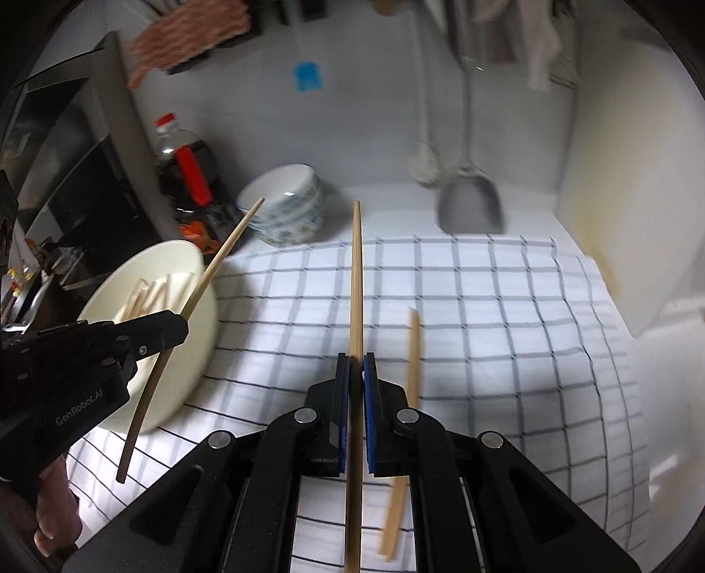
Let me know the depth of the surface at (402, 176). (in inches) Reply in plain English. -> The depth of the surface at (402, 176) is 15.4 inches.
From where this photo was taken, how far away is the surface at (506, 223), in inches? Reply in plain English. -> The z-distance from the camera to the surface at (506, 223) is 14.6 inches.
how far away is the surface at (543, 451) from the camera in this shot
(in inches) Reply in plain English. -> From the viewpoint of this photo, the surface at (543, 451) is 6.4 inches away.
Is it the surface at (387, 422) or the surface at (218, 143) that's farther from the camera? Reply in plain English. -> Of the surface at (387, 422) and the surface at (218, 143), the camera is farther from the surface at (218, 143).
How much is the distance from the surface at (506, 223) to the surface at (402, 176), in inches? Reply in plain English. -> Measured in 3D, the distance from the surface at (506, 223) to the surface at (402, 176) is 7.2 inches.
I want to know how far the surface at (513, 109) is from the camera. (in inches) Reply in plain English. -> The range from the camera to the surface at (513, 109) is 10.6 inches.
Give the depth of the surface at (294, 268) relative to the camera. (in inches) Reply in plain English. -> The range from the camera to the surface at (294, 268) is 13.5 inches.
